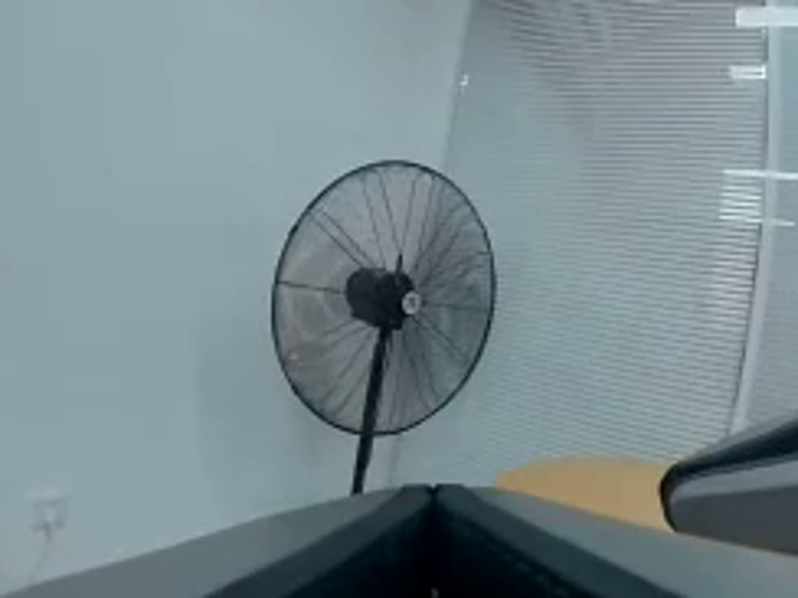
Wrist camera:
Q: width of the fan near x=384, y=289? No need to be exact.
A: 0.7 metres.
